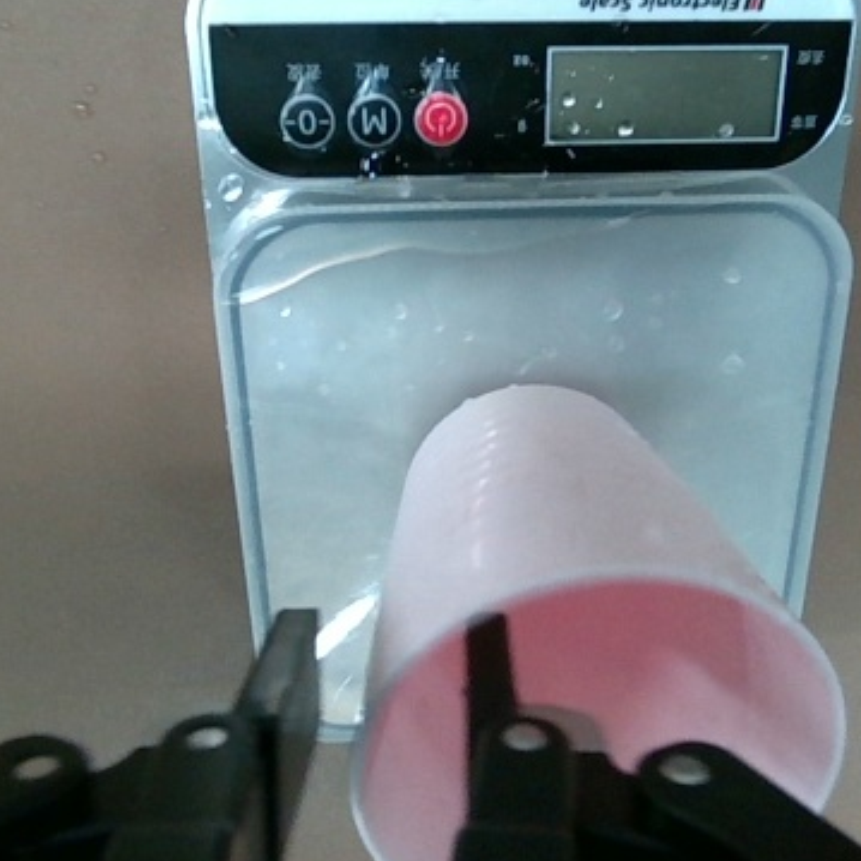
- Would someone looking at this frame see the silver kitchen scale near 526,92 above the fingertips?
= yes
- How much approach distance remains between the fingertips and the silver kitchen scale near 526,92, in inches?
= 2.0
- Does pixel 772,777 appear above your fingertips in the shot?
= no
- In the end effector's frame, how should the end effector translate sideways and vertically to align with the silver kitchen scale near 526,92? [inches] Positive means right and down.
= (+1.1, -4.2)
